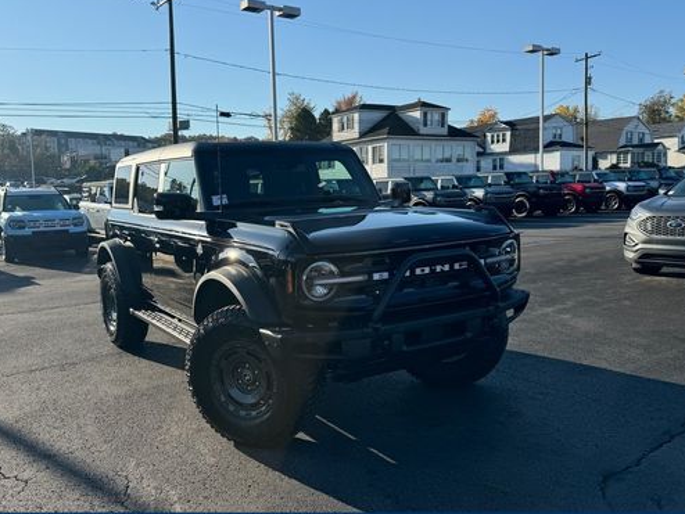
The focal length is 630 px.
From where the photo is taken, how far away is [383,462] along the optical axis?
12.7 ft

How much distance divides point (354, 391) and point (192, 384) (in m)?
1.55

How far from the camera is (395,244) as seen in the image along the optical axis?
3801mm

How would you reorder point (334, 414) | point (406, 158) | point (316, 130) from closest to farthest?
1. point (334, 414)
2. point (406, 158)
3. point (316, 130)

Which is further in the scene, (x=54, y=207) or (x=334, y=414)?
(x=54, y=207)

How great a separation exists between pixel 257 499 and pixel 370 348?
1.04m

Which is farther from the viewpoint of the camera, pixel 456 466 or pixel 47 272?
pixel 47 272

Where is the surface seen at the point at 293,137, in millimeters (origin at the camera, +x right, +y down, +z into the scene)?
(-4835, -11631, 61703)

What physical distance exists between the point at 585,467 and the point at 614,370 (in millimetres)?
2112

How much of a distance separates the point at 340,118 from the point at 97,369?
51.0 metres

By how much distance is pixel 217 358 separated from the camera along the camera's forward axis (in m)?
4.08

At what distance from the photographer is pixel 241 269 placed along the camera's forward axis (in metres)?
4.00

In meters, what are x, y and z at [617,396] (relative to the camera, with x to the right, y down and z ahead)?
(2.13, 1.09, 5.00)

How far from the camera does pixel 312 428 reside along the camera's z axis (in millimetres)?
4402

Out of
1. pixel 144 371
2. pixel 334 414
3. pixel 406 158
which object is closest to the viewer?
pixel 334 414

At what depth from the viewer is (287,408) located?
3766mm

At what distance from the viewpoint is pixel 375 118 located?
177 feet

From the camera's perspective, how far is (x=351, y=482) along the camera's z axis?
360cm

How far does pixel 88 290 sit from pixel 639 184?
25.0 m

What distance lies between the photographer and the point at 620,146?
73.3 m

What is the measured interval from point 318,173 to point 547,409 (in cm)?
264

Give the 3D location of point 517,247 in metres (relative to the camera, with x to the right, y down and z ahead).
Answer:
(1.30, -0.07, 4.77)
